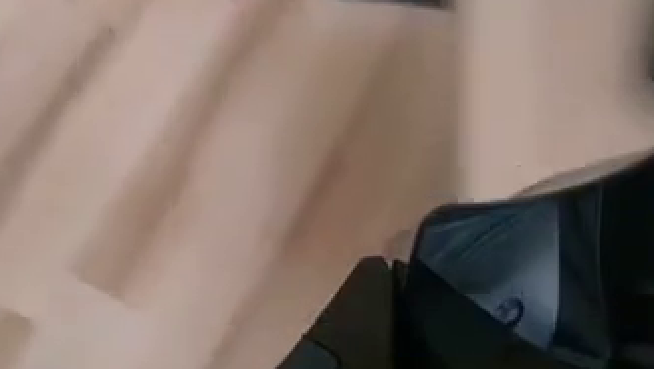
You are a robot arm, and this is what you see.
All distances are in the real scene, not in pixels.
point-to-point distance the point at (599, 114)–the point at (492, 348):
23.8 centimetres
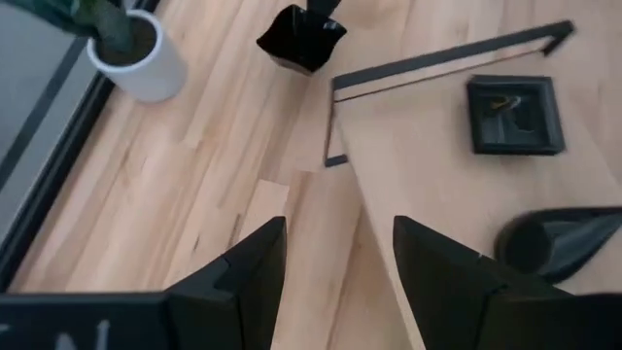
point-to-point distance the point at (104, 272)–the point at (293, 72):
36.1 centimetres
